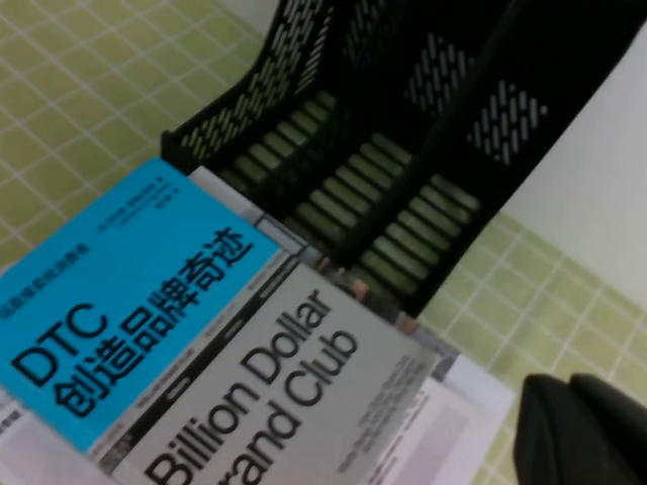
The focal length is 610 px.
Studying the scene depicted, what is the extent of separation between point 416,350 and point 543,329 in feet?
0.810

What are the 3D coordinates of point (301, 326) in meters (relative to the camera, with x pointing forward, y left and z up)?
(0.385, 0.009, -0.049)

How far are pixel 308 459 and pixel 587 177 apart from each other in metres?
0.360

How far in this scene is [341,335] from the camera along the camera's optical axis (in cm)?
38.7

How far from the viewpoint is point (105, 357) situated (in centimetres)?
34.7

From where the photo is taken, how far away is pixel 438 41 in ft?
1.949

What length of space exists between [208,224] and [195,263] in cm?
3.1

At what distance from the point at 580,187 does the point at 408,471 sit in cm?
32.0

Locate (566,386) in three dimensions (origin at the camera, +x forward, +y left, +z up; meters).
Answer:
(0.106, -0.043, -0.024)

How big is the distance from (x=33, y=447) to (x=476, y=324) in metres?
0.385

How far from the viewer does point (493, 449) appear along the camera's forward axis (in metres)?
0.506

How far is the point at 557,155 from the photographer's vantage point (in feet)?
1.795

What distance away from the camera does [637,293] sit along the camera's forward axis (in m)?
0.587

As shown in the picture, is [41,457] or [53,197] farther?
[53,197]

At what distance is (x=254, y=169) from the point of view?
2.016 feet

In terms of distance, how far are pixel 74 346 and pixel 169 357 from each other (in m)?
0.052

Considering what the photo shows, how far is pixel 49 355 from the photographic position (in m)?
0.341

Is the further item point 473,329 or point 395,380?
point 473,329

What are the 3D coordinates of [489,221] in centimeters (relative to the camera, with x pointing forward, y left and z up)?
(63.0, -17.9, 2.9)

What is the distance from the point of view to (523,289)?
1.978 feet

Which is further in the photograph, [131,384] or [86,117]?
[86,117]
